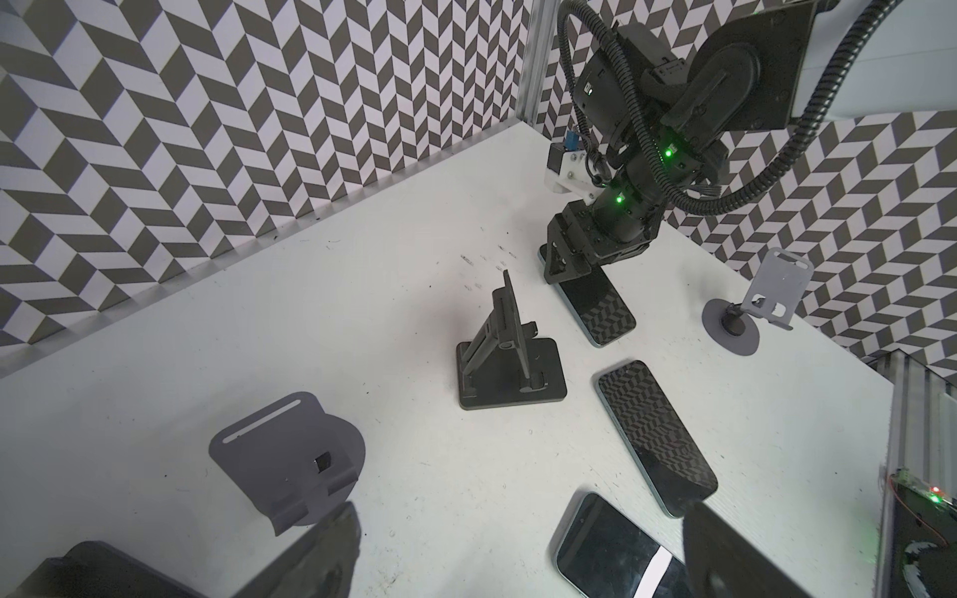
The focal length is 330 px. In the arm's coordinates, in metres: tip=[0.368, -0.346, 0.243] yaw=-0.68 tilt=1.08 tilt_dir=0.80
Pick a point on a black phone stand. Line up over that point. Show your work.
Black phone stand: at (500, 370)
Where the gripper would land: (469, 557)
Error right in the image: about 0.023 m
Error up in the image: about 0.155 m
Image right, in the arm's axes = (cos(yaw), sin(yaw)) = (cos(-0.68), sin(-0.68)) = (0.778, -0.629)
Image up, in the arm's axes = (-sin(yaw), cos(yaw)) = (0.629, 0.778)
Move = error right * image right + error up * image up = 0.023 * (0.778, -0.629) + 0.155 * (0.629, 0.778) = (0.115, 0.106) m
New position = tip + move = (0.368, -0.346) + (0.115, 0.106) = (0.483, -0.240) m
Distance to move = sqrt(0.115^2 + 0.106^2) = 0.156 m
Lined up already (within 0.02 m)? 0.156 >= 0.02, so no
